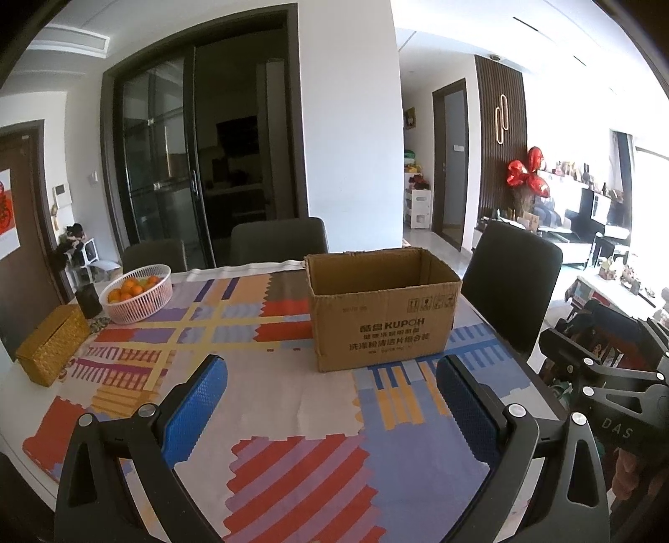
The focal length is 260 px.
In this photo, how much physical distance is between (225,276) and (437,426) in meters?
0.683

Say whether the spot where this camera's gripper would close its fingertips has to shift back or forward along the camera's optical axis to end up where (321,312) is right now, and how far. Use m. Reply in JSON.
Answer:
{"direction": "forward", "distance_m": 0.206}

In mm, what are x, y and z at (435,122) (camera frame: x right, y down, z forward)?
(1380, -2139, 2730)

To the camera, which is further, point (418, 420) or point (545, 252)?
point (545, 252)

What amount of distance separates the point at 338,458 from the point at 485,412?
0.867 feet

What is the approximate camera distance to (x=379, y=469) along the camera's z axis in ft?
0.798

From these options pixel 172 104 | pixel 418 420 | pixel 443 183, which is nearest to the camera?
pixel 418 420

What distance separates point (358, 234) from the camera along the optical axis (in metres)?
1.853

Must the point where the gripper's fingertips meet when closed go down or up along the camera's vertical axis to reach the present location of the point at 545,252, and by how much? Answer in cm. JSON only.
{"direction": "up", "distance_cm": 13.1}

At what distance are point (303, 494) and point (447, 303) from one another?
1.064 ft

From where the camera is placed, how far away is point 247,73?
1.634 meters

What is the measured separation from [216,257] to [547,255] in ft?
6.645

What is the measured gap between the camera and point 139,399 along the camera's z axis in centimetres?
31.7

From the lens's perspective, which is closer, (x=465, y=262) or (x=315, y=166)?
(x=315, y=166)

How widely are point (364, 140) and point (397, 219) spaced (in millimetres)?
638

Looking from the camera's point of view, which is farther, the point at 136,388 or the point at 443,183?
the point at 443,183

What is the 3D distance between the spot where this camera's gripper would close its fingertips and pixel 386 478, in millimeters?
227

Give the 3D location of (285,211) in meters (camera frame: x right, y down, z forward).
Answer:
(-0.357, -0.558, 1.941)

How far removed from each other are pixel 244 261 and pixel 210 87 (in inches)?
68.91

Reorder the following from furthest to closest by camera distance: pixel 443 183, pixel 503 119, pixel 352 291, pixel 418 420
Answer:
pixel 443 183
pixel 503 119
pixel 352 291
pixel 418 420

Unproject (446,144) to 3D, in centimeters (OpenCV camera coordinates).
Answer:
(152.1, -182.6, 278.4)

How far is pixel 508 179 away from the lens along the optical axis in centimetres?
195.9

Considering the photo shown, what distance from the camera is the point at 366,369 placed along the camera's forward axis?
396 mm

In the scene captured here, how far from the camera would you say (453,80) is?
2053 millimetres

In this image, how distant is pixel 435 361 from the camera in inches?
15.69

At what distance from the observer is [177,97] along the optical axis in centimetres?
126.9

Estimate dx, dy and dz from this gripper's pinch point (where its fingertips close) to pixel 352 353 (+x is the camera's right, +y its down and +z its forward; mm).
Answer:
(33, 71, 248)
